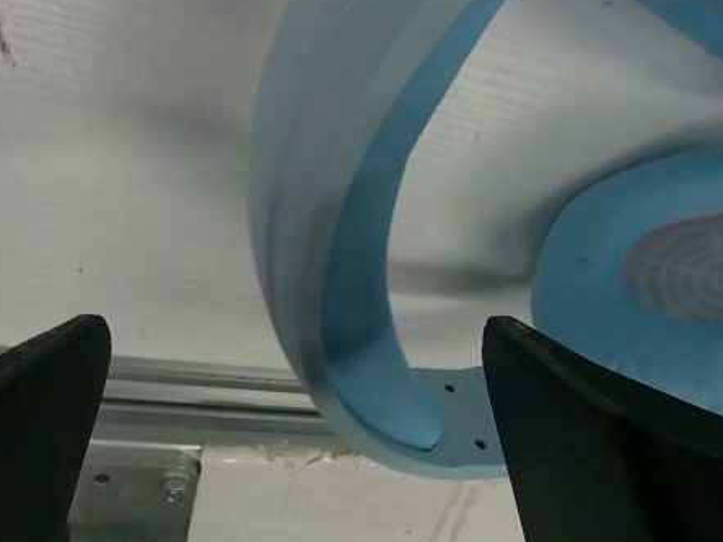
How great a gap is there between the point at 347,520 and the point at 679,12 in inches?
10.17

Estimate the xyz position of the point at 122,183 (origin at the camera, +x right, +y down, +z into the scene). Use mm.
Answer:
(-78, -29, 202)

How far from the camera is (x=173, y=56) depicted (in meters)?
0.183

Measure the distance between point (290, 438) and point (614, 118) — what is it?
0.182 metres

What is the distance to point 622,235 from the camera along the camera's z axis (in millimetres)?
214

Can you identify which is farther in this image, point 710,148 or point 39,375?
point 710,148

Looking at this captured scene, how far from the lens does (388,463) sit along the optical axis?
0.583 ft

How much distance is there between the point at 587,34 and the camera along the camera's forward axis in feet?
0.671

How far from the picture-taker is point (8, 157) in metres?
0.190

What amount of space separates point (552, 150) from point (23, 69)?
0.568 feet

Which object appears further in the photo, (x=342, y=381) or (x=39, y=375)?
(x=342, y=381)

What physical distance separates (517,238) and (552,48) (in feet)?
0.234

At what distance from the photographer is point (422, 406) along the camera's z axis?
0.181 metres

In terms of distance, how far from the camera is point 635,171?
227 mm

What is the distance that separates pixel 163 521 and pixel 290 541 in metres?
0.071

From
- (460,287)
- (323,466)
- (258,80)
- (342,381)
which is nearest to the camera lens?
(342,381)

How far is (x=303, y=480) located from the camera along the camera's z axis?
0.965 feet

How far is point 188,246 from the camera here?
0.220 metres

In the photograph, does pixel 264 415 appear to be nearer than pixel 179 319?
No

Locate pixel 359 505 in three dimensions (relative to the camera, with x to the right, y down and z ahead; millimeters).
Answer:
(-2, 114, 312)

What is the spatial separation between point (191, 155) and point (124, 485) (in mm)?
147

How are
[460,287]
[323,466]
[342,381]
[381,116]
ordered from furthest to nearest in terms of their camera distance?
1. [323,466]
2. [460,287]
3. [342,381]
4. [381,116]

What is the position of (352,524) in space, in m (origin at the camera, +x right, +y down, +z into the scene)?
(-0.005, 0.127, 0.319)
